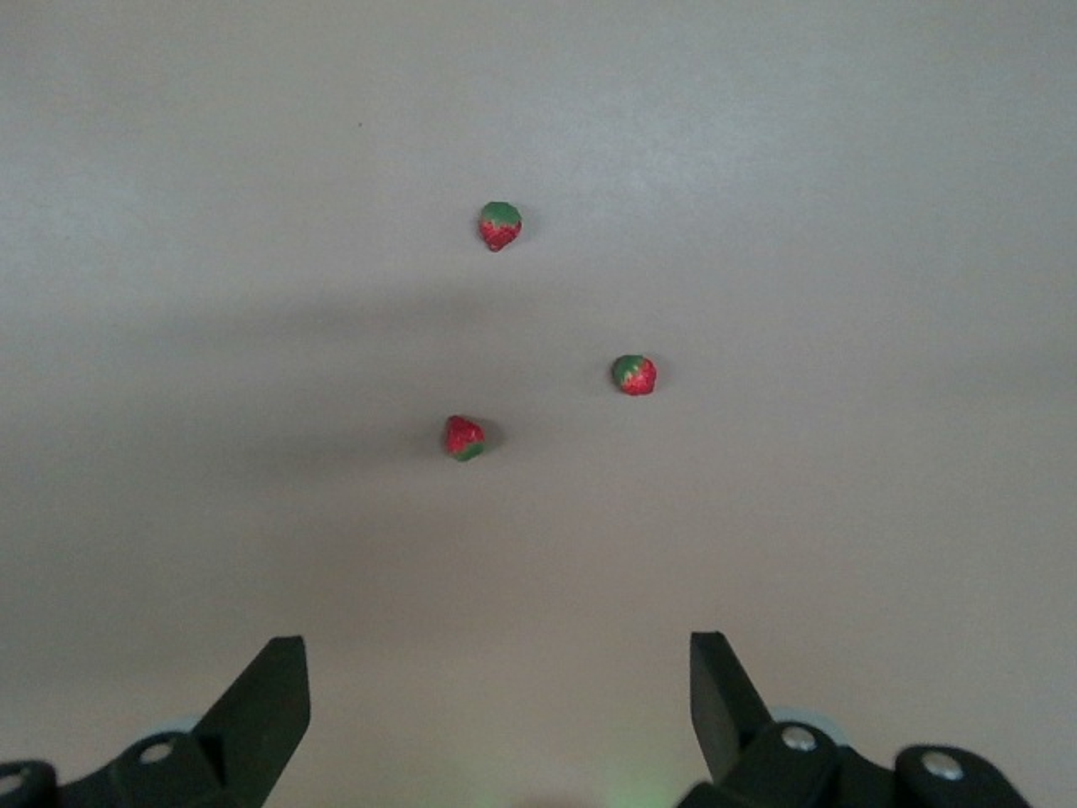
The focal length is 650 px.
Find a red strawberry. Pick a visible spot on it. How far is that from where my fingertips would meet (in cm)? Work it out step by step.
Where the fingertips would meet: at (499, 643), depth ≈ 16.4 cm
Red strawberry: at (465, 438), depth ≈ 53.1 cm
Forward = object depth − fingertip depth = 53.1 − 16.4 = 36.7 cm
Right of the fingertips ≈ -5.2 cm
Down from the fingertips ≈ -3.4 cm
Distance = √(forward² + right² + down²) = √(36.7² + (-5.2)² + (-3.4)²) = 37.2 cm
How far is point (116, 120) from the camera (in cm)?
48.4
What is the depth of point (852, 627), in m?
0.610
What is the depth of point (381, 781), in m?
0.660
